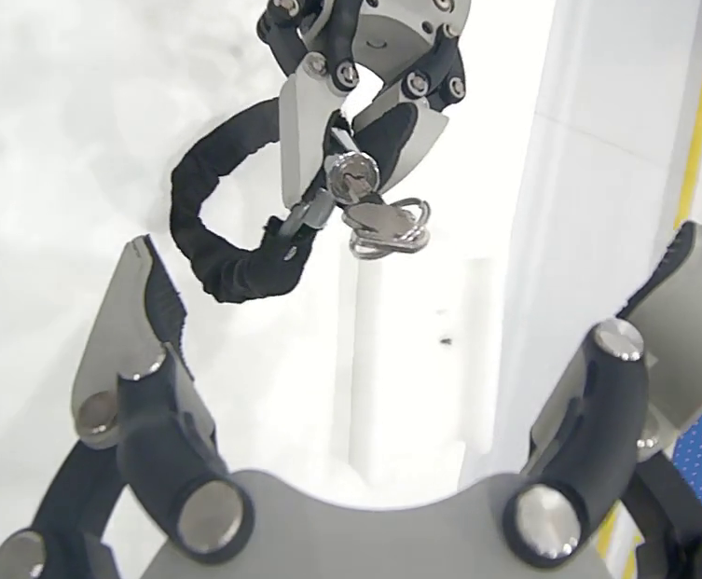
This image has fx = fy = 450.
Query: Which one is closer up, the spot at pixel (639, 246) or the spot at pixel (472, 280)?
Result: The spot at pixel (472, 280)
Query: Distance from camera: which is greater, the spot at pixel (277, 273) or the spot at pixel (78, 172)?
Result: The spot at pixel (78, 172)
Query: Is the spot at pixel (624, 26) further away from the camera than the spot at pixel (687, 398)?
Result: Yes
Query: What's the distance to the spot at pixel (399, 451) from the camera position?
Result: 528 mm
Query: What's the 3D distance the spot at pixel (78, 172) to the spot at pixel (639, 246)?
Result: 1882 mm
